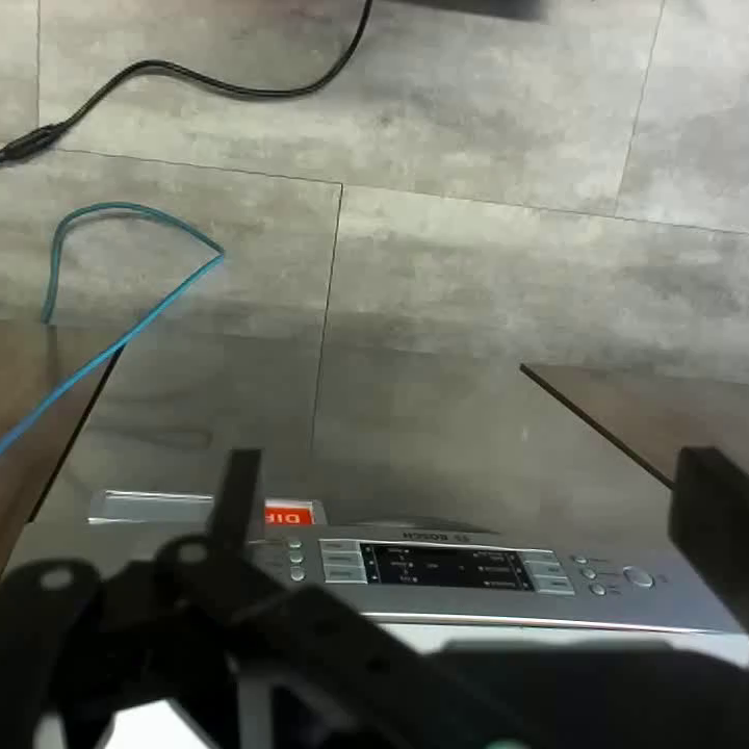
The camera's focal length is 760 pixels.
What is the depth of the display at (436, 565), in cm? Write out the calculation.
True size: about 11.9 cm
Edge pixels: (364, 562), (525, 570)
Apparent size = sqrt((525 - 364)^2 + (570 - 562)^2) = 161 px
Depth = focal length * true size / apparent size = 760 * 11.9 / 161 = 56.2 cm
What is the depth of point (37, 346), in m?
1.042
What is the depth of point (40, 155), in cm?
114.2
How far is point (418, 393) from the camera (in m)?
1.023
